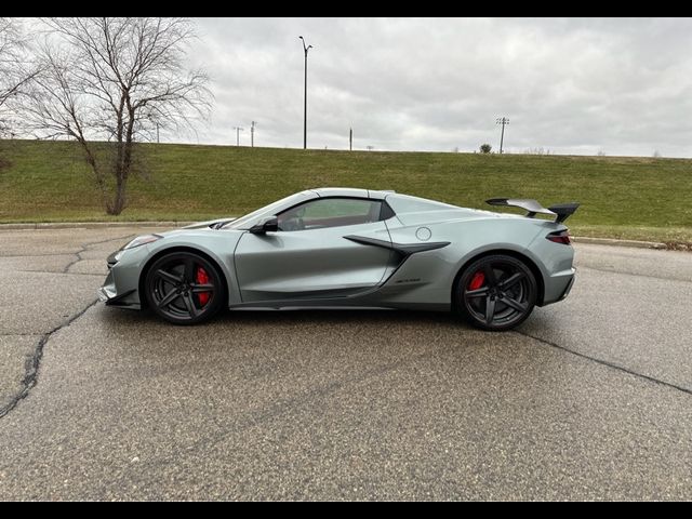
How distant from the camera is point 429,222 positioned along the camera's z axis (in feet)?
12.0

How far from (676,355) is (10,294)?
6.41 meters

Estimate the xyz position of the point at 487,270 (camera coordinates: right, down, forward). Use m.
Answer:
(1.28, 0.10, 3.61)

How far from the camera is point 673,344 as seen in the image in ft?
11.0

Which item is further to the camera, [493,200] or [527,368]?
[493,200]

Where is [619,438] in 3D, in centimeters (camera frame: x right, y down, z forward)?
(146, 95, 213)

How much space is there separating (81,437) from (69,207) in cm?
2383

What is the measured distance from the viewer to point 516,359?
10.0 feet

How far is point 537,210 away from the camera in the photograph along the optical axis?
12.1 ft

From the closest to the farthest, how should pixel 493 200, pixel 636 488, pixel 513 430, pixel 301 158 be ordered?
pixel 636 488 → pixel 513 430 → pixel 493 200 → pixel 301 158

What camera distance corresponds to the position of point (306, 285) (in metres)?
3.54

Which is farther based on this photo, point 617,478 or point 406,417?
point 406,417

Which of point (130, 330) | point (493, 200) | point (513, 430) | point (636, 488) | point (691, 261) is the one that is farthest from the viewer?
point (691, 261)

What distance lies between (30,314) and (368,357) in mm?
3251

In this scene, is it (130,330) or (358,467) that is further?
(130,330)

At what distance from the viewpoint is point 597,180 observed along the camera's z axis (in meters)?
27.2

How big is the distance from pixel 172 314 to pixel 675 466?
3605 millimetres

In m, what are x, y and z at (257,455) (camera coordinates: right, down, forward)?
(-0.43, 0.96, 1.96)

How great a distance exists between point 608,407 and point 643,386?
0.47 metres

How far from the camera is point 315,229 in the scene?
3627mm

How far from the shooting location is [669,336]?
3.54 metres

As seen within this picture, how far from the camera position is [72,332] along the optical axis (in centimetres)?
338

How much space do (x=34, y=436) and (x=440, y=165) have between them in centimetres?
3296
